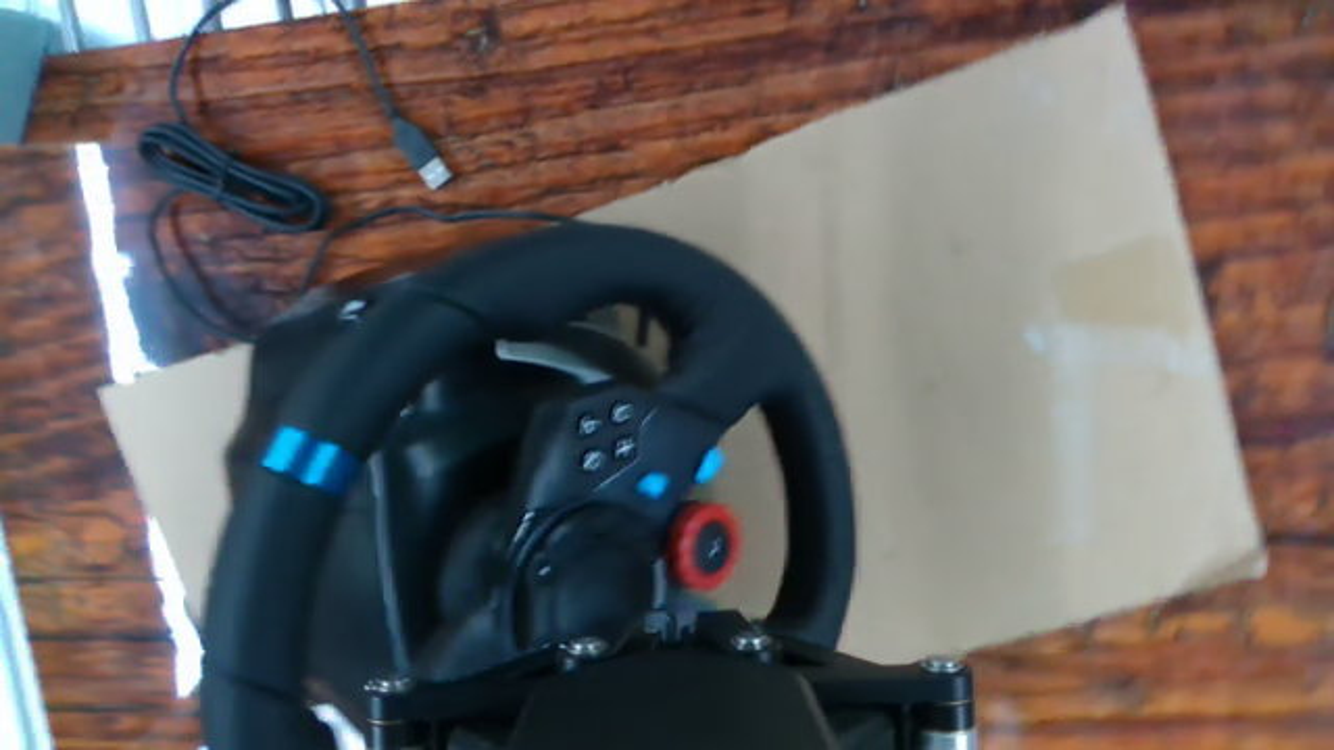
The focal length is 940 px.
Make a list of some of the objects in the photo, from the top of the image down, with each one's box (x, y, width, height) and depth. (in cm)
- black USB cable: [138, 0, 429, 342], 50.9 cm
- brown cardboard sheet: [102, 8, 1163, 652], 48.1 cm
- black steering wheel: [202, 223, 653, 527], 38.2 cm

